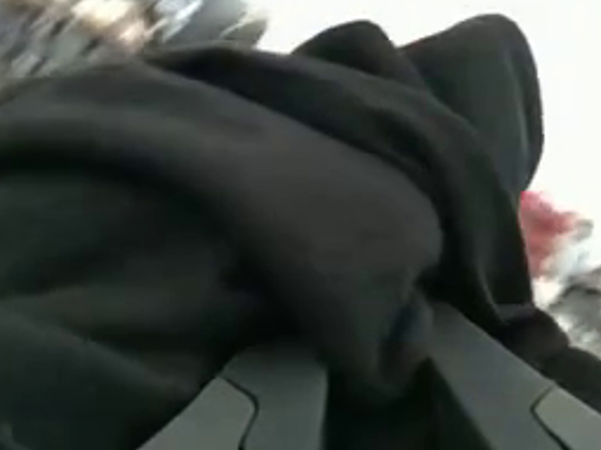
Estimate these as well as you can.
Input: Distance of the black garment located at (347, 281) from the lens? No need to be exact. Write numbers in words.
Output: ten centimetres
Input: Is pixel (333, 116) less than 6 centimetres away from where the picture was taken? Answer yes or no.
Output: no
Input: I'd like the distance from the camera to pixel (340, 262). No need to be exact. Write numbers in words.
Output: ten centimetres
Input: How far is pixel (168, 175) from where the picture was taken? No need to be exact. Write numbers in words.
Output: ten centimetres
